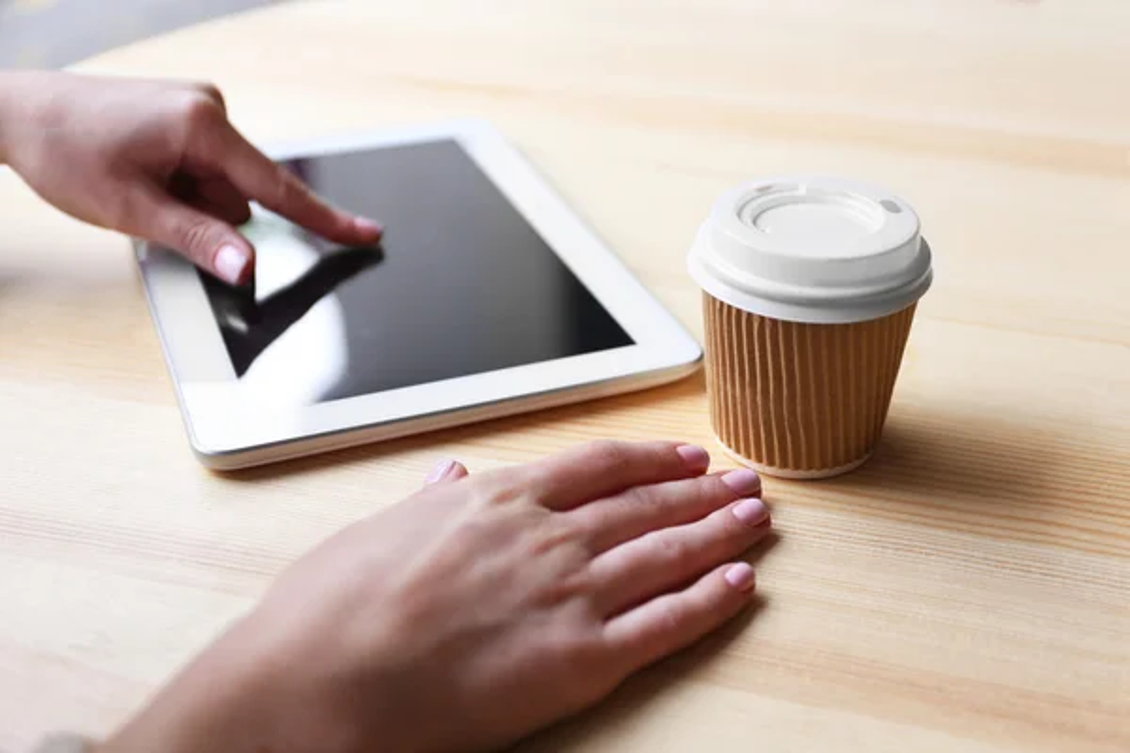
<question>What's larger, the takeaway coffee cup or the white plastic cup lid?</question>
<answer>bigger is the takeaway coffee cup</answer>
<question>What width must the gripper clear to close on the takeaway coffee cup?</question>
<answer>0.068 m, roughly.</answer>
<question>For a 0.09 m opening, is the corrugated cardboard sleeve narrow enough?</question>
<answer>yes</answer>
<question>Estimate the camera's range to the tablet computer.</question>
<answer>Estimated at 0.726 m.</answer>
